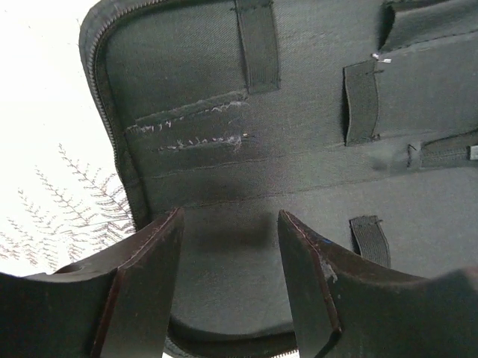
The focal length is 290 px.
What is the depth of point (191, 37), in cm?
13.6
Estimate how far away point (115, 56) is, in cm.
13.9
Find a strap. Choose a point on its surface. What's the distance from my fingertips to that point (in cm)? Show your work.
Where the fingertips would meet: pixel (230, 217), depth ≈ 14.9 cm
Strap: pixel (255, 13), depth ≈ 13.2 cm
Ahead = object depth − fingertip depth = 13.2 − 14.9 = -1.7 cm
Right of the fingertips ≈ 1.1 cm
Down from the fingertips ≈ -9.5 cm
Straight-line distance = √(ahead² + right² + down²) = √((-1.7)² + 1.1² + (-9.5)²) = 9.7 cm
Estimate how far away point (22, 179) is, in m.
0.165
